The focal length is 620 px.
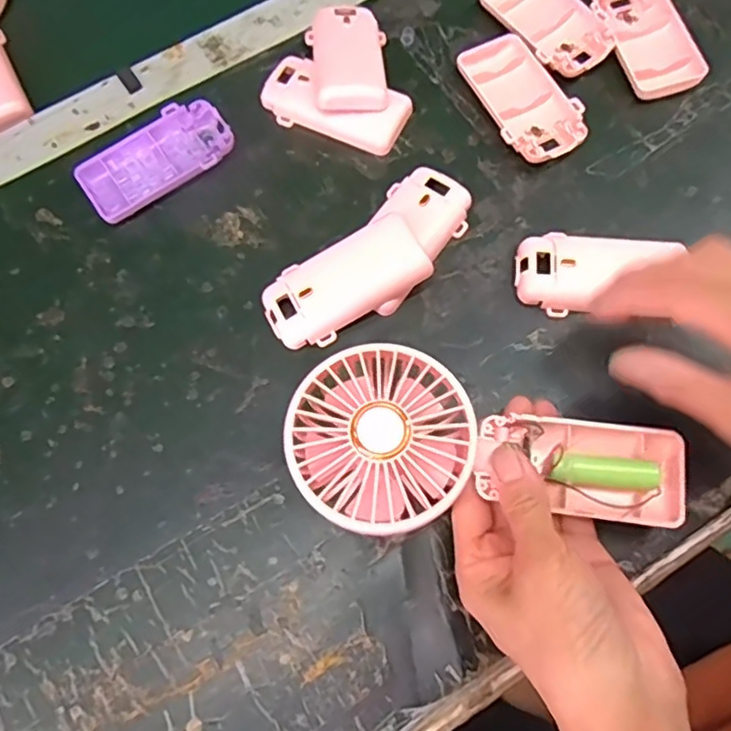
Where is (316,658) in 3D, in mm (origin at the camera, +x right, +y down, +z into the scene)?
(-24, 141, 301)

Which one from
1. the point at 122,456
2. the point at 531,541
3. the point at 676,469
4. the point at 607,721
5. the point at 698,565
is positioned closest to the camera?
the point at 607,721

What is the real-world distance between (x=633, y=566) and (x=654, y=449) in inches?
2.40

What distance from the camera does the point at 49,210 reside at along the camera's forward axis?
0.390m

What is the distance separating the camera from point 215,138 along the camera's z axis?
0.393 meters

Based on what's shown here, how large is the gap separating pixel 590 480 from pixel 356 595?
4.99 inches

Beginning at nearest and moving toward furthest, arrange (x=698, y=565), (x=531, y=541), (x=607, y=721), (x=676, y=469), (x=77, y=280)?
(x=607, y=721), (x=531, y=541), (x=676, y=469), (x=77, y=280), (x=698, y=565)

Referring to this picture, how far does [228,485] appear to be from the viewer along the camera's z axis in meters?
0.329

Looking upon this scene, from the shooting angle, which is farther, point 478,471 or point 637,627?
point 478,471

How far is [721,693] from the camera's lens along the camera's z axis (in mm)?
356

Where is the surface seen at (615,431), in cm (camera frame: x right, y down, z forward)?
(12.2, 3.2, 30.3)

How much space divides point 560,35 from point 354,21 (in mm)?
135

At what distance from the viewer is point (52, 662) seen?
0.304 metres

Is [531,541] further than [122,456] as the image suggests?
No

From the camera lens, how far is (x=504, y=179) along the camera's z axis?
0.387m

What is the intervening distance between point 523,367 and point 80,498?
249mm

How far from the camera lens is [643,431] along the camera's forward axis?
299mm

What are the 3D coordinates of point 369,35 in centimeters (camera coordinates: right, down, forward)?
(0.3, -21.7, 41.1)

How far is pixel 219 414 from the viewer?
34.4cm

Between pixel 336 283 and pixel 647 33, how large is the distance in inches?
10.74

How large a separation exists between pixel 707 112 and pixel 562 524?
278 mm

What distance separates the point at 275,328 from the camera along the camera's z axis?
35.2cm
